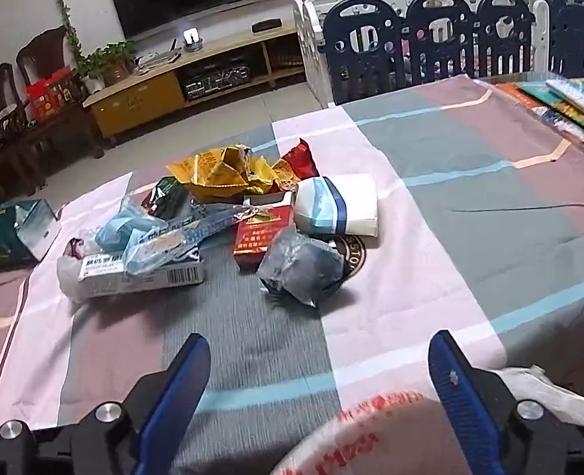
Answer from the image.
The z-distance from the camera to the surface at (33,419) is 0.27 m.
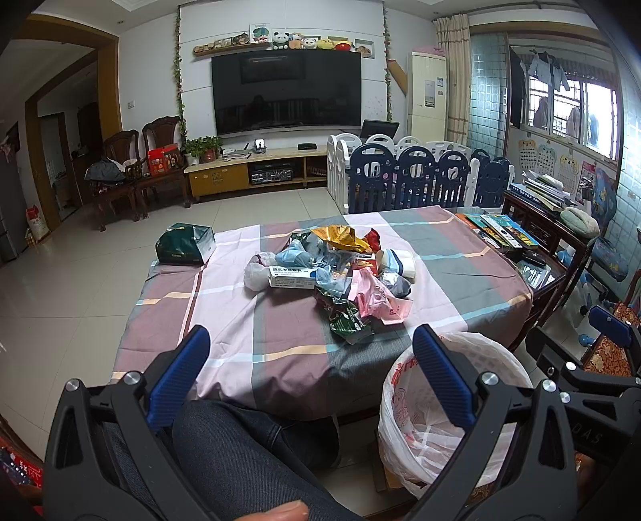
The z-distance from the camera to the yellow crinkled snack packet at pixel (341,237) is 0.55 m.
